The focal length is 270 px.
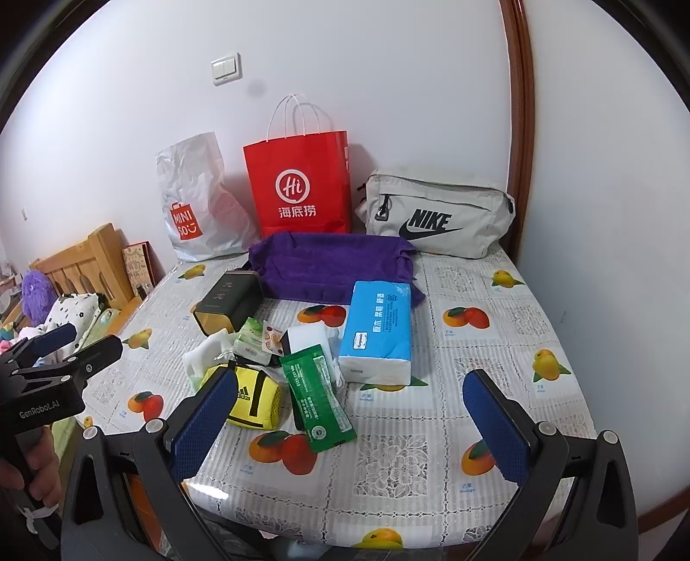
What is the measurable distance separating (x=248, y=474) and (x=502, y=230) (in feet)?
2.29

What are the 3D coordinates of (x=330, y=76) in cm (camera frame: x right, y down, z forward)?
(-5.2, -55.8, 51.2)

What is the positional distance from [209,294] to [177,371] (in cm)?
14.6

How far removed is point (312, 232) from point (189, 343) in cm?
38.8

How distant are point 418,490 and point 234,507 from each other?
0.661 feet

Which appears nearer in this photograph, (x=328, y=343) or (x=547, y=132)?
(x=328, y=343)

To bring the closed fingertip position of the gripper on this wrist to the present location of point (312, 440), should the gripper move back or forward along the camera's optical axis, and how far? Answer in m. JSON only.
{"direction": "forward", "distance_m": 0.139}

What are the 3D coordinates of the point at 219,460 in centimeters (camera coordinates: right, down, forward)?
(-15.9, 20.2, 24.5)

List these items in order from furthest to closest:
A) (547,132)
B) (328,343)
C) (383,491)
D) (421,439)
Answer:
(547,132)
(328,343)
(421,439)
(383,491)

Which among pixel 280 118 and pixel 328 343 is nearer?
pixel 328 343

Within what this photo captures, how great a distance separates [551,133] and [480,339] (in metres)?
0.56

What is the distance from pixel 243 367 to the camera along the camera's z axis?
0.32 metres

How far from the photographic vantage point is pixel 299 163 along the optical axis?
54.0 cm

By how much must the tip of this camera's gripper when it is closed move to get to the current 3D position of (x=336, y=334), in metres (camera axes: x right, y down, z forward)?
(-0.023, 0.027, 0.283)

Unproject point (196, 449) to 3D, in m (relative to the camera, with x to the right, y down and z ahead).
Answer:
(-0.052, 0.053, 0.067)

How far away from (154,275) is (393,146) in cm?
98.8

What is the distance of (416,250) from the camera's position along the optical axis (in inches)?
23.63

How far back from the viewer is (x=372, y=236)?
60.2 centimetres

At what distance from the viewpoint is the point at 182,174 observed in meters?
0.48

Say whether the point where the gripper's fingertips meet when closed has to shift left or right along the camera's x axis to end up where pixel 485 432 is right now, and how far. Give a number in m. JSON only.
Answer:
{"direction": "right", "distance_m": 0.050}

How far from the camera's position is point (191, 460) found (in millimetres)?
63

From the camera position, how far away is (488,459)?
0.744 ft

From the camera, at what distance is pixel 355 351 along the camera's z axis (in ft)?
1.02

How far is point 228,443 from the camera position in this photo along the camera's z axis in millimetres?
265

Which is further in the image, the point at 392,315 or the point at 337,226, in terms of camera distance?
the point at 337,226

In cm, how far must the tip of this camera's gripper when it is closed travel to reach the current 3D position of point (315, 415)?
19.2

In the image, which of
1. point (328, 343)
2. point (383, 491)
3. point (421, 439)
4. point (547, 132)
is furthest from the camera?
point (547, 132)
